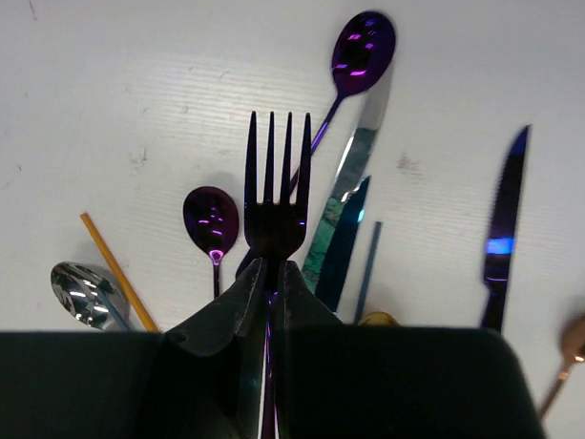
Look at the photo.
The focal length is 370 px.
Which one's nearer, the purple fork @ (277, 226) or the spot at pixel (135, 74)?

purple fork @ (277, 226)

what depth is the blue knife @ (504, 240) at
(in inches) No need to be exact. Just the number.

11

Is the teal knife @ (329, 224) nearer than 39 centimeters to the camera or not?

yes

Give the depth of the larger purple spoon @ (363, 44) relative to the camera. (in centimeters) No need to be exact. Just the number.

25

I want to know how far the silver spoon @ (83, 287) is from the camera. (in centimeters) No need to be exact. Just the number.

25

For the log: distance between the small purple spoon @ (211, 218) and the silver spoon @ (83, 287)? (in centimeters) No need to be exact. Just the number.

10

